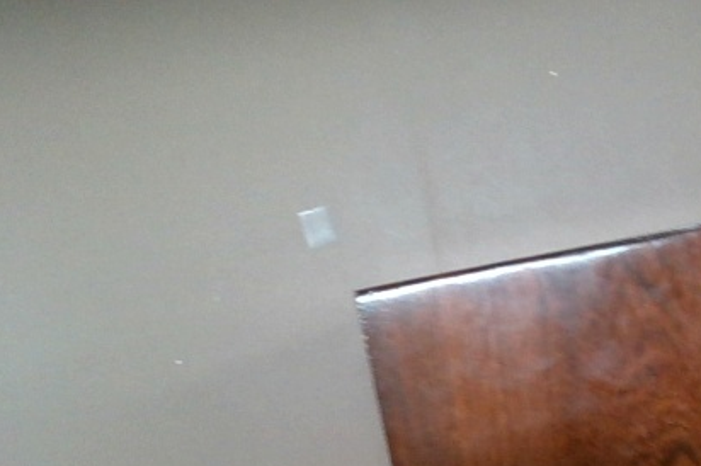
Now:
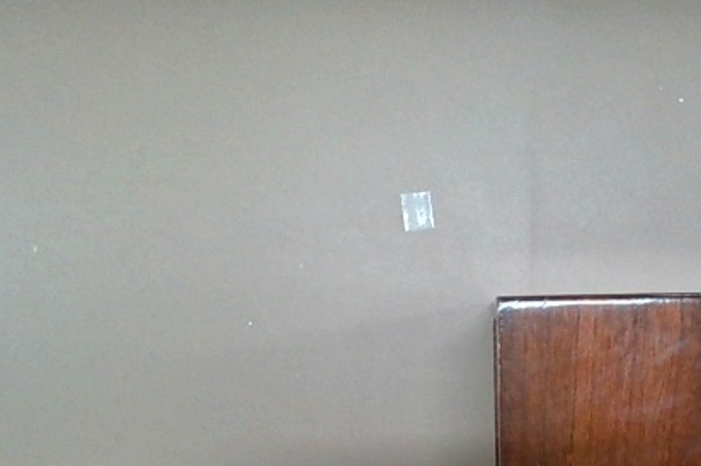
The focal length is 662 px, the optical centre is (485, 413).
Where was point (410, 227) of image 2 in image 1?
[314, 243]
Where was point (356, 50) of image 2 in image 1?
[232, 84]
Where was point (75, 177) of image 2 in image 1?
out of view
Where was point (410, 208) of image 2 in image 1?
[310, 225]
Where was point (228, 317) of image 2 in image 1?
[157, 359]
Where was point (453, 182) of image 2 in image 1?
[347, 193]
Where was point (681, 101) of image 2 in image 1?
[553, 75]
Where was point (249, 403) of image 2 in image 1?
[191, 439]
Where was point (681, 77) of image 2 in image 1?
[549, 52]
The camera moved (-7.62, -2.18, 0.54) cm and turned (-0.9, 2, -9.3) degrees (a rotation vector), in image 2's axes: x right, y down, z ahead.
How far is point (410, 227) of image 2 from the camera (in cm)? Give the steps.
Match in image 1: (314, 243)
Lens distortion: small
Without the rotation = (314, 243) rotated by (0.9, -2, 9.3) degrees = (319, 203)
Shift in x = 319 - 410 = -91 px
Pixels from centre = 319 - 485 = -166 px
Depth = (focal length * move right - pixels from centre * move ahead) / shift = (662 * (-7.62) - (-166) * 0.54) / (-91) = (-5044.44 - (-89.64)) / (-91) = -4954.8 / (-91) = 54.4 cm
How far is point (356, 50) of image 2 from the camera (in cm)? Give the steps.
Match in image 1: (232, 84)
Lens distortion: small
Without the rotation = (232, 84) rotated by (0.9, -2, 9.3) degrees = (262, 27)
Shift in x = 262 - 356 = -94 px
Pixels from centre = 262 - 485 = -223 px
Depth = (focal length * move right - pixels from centre * move ahead) / shift = (662 * (-7.62) - (-223) * 0.54) / (-94) = (-5044.44 - (-120.42)) / (-94) = -4924.02 / (-94) = 52.4 cm
